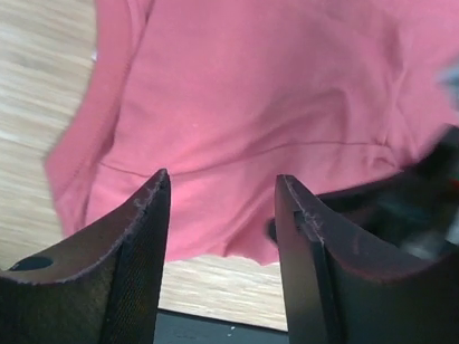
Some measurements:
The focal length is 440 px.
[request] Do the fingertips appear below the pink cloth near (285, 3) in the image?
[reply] Yes.
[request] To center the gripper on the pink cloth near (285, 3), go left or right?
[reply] The pink cloth near (285, 3)? right.
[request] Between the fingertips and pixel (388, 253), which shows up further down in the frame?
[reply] Pixel (388, 253) is further down in the frame.
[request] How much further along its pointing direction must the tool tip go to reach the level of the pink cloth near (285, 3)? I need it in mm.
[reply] It's 185 mm.
